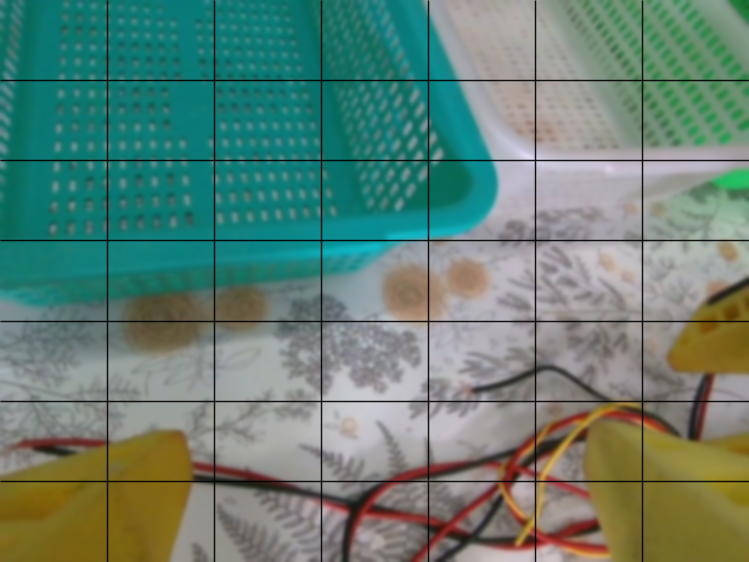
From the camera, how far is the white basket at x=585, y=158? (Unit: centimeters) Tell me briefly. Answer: Close to 22.8 centimeters.
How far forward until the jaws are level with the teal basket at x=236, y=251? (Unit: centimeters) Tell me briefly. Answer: 7.9 centimeters along the approach axis.
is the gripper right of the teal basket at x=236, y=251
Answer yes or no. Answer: Yes.
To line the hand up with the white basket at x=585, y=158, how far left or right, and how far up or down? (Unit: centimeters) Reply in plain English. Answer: Needs 10.2 centimeters to the right and 2.8 centimeters up to point at the white basket at x=585, y=158.
